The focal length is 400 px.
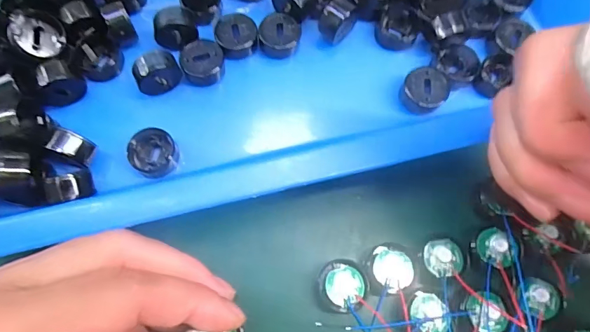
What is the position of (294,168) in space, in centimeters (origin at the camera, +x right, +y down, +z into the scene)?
(0.0, 0.1, 16.5)

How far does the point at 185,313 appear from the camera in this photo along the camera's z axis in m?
0.139

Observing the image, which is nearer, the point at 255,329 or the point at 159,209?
the point at 159,209

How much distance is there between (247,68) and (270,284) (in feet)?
0.345

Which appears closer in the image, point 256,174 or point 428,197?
point 256,174

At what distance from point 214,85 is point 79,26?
0.070 metres

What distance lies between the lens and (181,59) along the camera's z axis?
0.623ft

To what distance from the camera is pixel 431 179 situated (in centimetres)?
19.5

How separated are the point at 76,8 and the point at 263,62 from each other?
95 mm

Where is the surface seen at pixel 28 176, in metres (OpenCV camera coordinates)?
(-0.107, 0.004, 0.156)

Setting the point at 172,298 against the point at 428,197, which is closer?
the point at 172,298

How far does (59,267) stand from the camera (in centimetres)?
13.1

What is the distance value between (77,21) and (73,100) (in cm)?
3.9

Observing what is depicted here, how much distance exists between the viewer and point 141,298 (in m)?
0.128

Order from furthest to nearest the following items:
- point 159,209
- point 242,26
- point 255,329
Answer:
point 242,26 → point 255,329 → point 159,209

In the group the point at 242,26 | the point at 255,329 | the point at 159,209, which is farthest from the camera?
the point at 242,26

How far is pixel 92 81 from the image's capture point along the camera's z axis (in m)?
0.187

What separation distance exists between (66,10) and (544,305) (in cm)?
24.8

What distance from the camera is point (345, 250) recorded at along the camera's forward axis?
0.182m

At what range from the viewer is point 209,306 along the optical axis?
14.2 cm

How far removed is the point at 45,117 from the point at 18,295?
0.087 m

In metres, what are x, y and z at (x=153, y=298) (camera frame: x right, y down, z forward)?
(-0.046, 0.043, 0.131)

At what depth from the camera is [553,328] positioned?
0.179m
